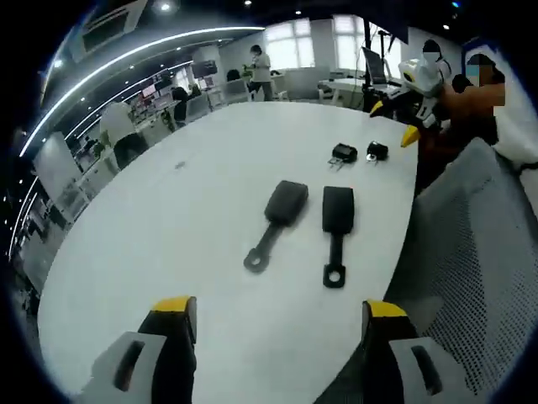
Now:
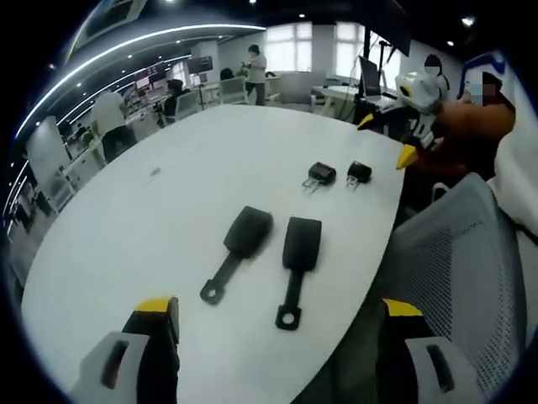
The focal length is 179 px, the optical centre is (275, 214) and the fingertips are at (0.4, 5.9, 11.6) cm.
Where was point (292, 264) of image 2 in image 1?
[331, 228]
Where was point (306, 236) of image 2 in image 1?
[340, 203]
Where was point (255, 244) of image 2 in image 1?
[294, 213]
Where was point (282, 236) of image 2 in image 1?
[315, 206]
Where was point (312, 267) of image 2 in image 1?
[349, 229]
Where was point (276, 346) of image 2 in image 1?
[326, 303]
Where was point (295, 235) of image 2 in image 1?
[331, 201]
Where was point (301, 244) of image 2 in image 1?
[337, 211]
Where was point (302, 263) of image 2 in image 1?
[340, 228]
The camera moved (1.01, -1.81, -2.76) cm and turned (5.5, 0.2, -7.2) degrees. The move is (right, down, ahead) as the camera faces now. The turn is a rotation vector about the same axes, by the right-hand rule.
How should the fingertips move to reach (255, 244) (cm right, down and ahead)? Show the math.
Match in image 1: (294, 213)
Lens distortion: too large to triangulate
Depth by eye ≈ 24.8 cm
Right of the camera = (x − centre x) × depth ÷ focal length = (255 − 275) × 24.8 ÷ 179 = -2.8 cm
Down from the camera = (y − centre y) × depth ÷ focal length = (244 − 214) × 24.8 ÷ 179 = 4.2 cm
Offset = (right, down, depth) − fingertips = (-2.8, 4.2, 24.8) − (0.4, 5.9, 11.6) = (-3.2, -1.7, 13.2) cm
Is that point where the fingertips would close? no
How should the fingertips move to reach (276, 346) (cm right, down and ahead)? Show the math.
Match in image 1: (326, 303)
Lens distortion: too large to triangulate
Depth by eye ≈ 16.1 cm
Right of the camera ≈ 0.2 cm
Down from the camera ≈ 14.8 cm
Offset = (right, down, depth) − fingertips = (0.2, 14.8, 16.1) − (0.4, 5.9, 11.6) = (-0.2, 8.9, 4.5) cm
Is that point where the fingertips would close? no
